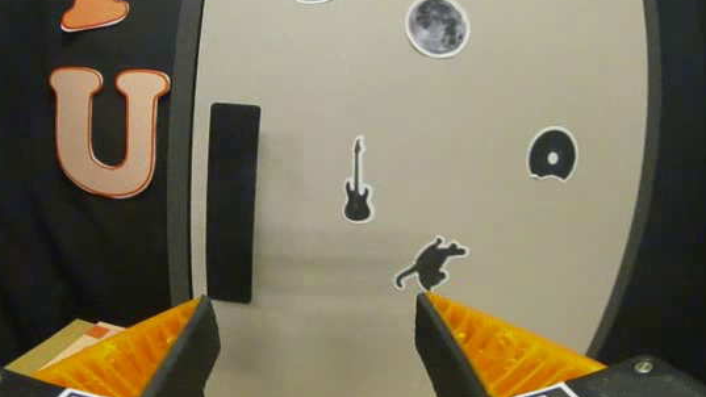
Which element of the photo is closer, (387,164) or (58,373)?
(58,373)

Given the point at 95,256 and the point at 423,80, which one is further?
the point at 95,256

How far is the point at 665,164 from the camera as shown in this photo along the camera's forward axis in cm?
89.6

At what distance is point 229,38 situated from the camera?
0.874ft

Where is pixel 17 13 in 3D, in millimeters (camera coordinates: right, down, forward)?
(-782, -454, 686)

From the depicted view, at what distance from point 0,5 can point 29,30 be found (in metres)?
0.149

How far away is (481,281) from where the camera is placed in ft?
1.056

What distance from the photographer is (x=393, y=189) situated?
300 millimetres

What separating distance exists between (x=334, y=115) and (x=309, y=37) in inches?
2.50

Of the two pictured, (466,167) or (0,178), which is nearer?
(466,167)

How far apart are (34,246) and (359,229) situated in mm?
899

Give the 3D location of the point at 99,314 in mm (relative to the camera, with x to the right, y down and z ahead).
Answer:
(-574, 342, 855)

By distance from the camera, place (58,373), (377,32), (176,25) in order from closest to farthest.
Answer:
(58,373)
(377,32)
(176,25)

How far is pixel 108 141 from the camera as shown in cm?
76.3

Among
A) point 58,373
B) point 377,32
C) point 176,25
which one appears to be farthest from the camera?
point 176,25

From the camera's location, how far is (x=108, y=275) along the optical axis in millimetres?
830

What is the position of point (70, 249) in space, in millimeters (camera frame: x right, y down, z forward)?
(-621, 160, 815)

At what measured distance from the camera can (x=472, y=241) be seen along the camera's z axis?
31.3cm

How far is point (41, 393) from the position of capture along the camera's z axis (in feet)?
0.228

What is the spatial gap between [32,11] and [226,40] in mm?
842

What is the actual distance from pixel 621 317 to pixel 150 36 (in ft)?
4.577

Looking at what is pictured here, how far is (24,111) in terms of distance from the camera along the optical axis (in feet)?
2.425

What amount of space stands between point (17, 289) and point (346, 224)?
996 mm
